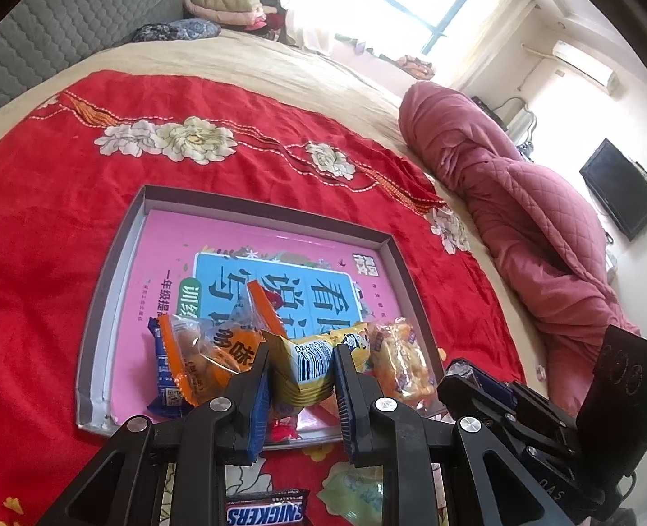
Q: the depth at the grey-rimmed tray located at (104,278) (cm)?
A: 15.8
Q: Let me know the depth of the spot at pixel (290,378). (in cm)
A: 9.8
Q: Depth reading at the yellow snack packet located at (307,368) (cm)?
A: 10.1
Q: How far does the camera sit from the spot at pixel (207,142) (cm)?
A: 34.5
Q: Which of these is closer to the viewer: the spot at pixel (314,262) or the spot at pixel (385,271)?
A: spot at pixel (314,262)
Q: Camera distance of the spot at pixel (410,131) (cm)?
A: 73.0
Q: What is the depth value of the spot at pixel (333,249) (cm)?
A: 33.2
